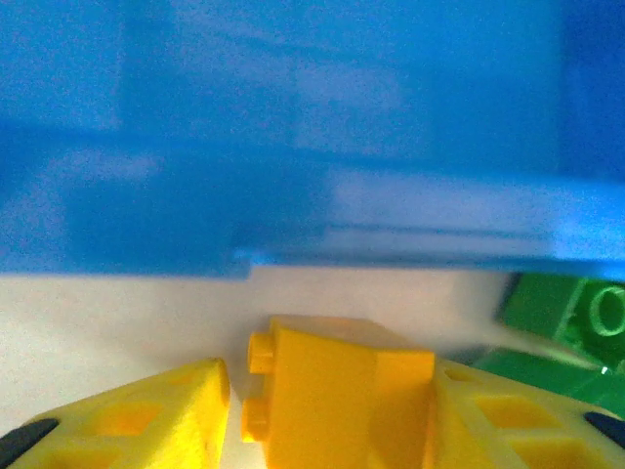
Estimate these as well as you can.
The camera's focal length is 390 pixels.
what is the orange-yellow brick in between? the two yellow gripper fingers
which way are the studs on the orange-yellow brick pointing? sideways, to the left
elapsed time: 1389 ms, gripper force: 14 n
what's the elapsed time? 1389 ms
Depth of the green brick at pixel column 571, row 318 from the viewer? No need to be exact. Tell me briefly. I'd say 10 cm.
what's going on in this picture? a close-up of yellow gripper fingers around an orange-yellow toy brick on a pale surface, with a blue plastic container behind it and green brick pieces off to the right.
